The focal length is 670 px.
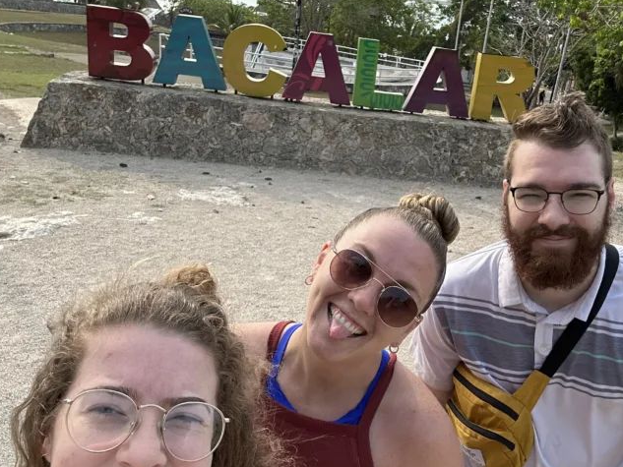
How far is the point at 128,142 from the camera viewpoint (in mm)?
10678

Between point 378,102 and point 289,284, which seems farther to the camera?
point 378,102

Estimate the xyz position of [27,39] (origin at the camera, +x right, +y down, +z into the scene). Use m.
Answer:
(-10.44, -7.14, 26.48)

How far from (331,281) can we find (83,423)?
2.22 feet

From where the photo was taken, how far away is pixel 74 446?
42.4 inches

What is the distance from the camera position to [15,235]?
6627mm

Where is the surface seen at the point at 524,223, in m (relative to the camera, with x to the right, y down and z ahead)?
(0.59, -0.03, 1.80)

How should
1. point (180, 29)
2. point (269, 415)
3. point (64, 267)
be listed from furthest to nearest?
point (180, 29), point (64, 267), point (269, 415)

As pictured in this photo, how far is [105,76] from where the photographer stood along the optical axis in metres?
11.1

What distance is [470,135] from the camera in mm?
10933

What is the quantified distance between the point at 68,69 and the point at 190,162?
1076 cm

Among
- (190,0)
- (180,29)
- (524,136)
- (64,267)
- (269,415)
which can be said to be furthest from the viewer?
(190,0)

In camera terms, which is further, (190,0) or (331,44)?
(190,0)

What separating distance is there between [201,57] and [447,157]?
14.0ft

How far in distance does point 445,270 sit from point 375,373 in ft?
1.22

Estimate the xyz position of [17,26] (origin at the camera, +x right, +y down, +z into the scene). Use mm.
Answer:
(-12842, -9090, 31567)

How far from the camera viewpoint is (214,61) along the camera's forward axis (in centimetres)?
1107

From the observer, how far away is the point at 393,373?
62.9 inches

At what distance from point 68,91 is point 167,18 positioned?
33359 mm

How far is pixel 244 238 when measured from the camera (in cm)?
713

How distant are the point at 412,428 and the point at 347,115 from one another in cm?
976

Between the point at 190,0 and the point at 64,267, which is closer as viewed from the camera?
the point at 64,267

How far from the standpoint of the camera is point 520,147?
1908 millimetres
